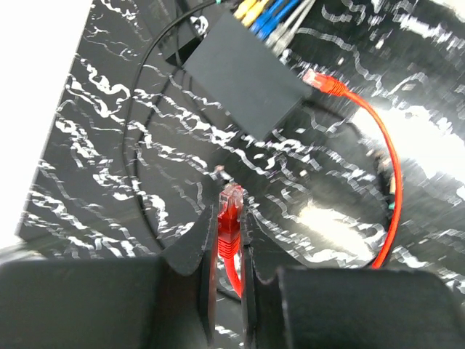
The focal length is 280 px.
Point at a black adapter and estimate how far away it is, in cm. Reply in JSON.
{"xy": [231, 65], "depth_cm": 38.9}
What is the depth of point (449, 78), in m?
0.338
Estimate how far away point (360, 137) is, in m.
0.375
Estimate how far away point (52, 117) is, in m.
0.525
